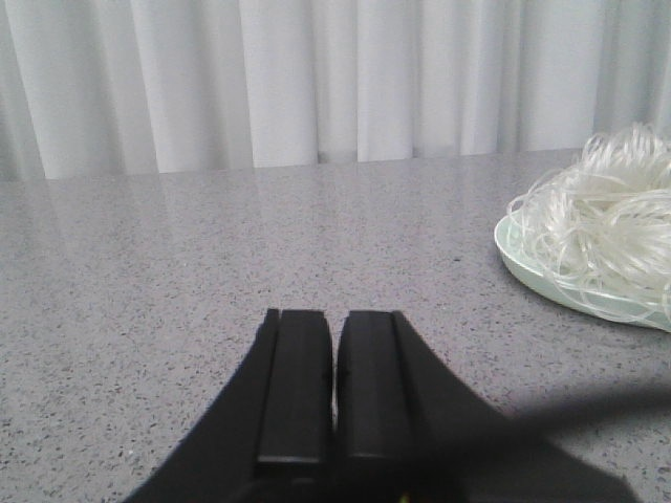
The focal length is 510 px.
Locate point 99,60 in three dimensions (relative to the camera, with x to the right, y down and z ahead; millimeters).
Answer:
(-320, -227, 700)

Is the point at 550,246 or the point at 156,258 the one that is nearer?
the point at 550,246

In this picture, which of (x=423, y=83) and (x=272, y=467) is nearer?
(x=272, y=467)

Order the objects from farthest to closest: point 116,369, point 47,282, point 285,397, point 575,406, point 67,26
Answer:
point 67,26
point 47,282
point 116,369
point 575,406
point 285,397

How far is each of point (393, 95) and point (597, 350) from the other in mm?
487

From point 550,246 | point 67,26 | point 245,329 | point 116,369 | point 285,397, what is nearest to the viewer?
point 285,397

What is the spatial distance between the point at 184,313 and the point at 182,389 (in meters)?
0.082

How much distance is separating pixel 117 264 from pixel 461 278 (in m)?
0.272

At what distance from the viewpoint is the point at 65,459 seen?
22.0 centimetres

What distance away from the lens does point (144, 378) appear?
0.271 meters

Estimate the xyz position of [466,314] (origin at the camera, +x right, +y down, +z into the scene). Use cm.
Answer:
(7.8, 5.2, 31.1)

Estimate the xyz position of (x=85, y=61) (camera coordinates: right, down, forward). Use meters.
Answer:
(-0.336, -0.223, 0.694)

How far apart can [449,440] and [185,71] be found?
27.39 inches

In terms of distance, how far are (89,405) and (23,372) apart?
59 millimetres

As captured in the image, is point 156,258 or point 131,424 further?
point 156,258

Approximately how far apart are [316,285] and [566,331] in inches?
6.33

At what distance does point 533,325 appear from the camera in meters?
0.295

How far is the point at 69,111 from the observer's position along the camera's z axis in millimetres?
703

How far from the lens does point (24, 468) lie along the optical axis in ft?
0.710

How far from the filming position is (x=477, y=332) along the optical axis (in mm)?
292

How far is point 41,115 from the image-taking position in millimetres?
693

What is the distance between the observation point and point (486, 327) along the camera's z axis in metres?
0.296

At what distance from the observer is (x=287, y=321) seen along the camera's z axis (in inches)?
4.20
